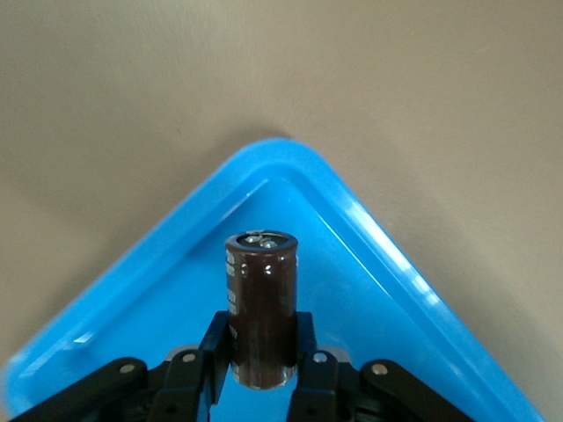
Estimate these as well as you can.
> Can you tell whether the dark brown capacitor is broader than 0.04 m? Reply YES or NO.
NO
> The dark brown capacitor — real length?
about 0.065 m
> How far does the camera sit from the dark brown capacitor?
about 0.128 m
